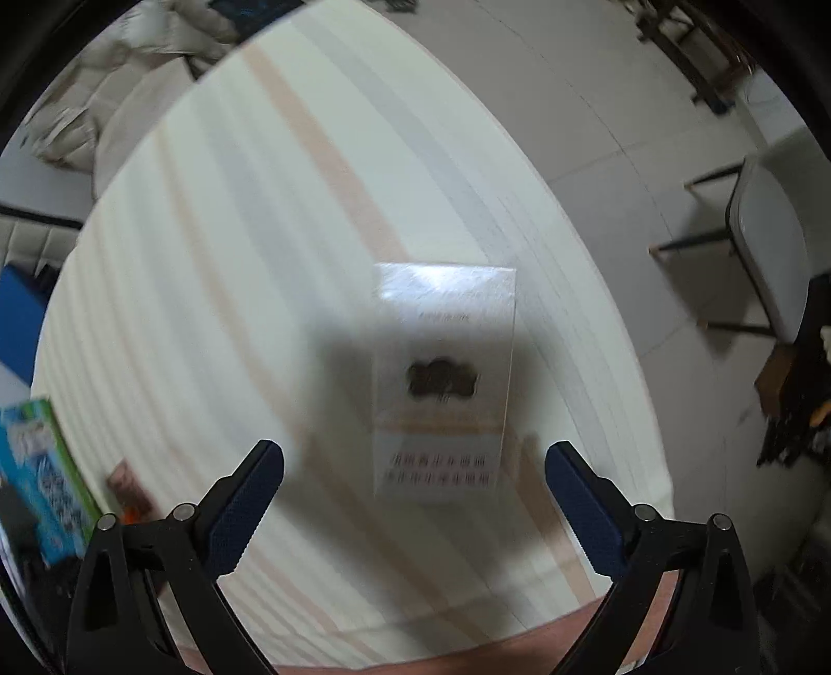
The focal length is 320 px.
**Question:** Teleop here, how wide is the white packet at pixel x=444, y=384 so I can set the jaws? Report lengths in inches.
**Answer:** 2.2 in

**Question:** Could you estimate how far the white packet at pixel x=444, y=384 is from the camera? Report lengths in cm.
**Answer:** Around 12.8 cm.

